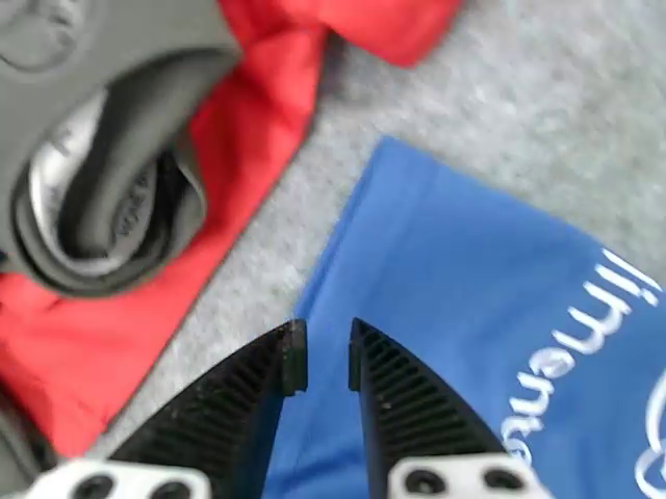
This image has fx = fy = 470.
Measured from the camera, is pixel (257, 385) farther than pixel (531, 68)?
No.
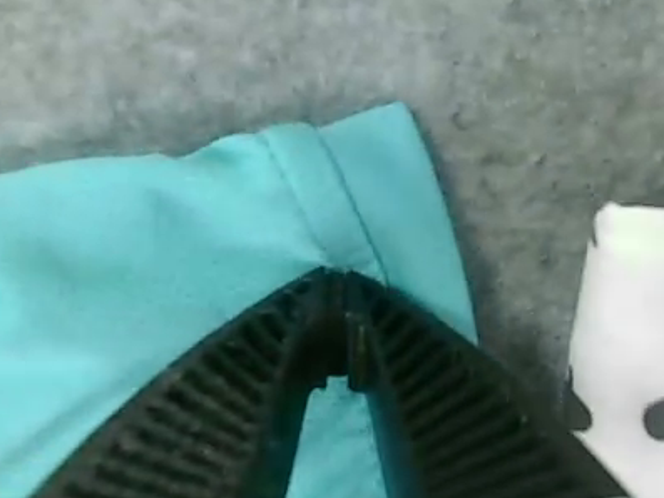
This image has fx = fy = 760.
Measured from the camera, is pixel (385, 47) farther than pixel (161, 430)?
Yes.
